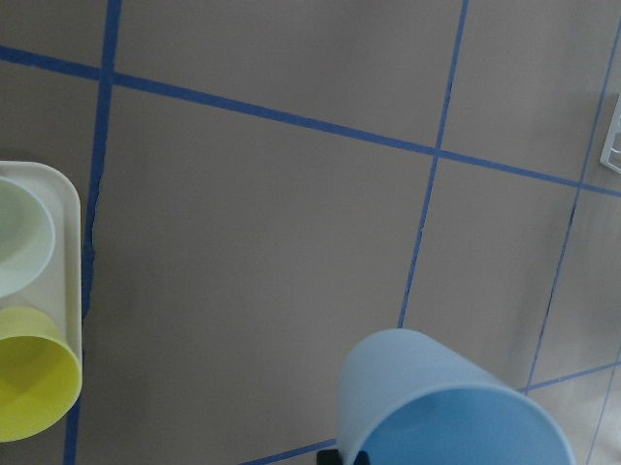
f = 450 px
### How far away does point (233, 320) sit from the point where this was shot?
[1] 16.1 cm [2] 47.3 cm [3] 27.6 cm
2

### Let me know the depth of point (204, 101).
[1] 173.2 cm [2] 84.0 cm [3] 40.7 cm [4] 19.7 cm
3

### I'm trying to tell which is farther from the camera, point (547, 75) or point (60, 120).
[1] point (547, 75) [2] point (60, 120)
1

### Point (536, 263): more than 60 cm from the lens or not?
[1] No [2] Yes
2

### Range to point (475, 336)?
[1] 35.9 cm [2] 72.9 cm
2

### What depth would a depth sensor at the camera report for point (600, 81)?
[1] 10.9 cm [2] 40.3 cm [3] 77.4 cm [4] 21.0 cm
3

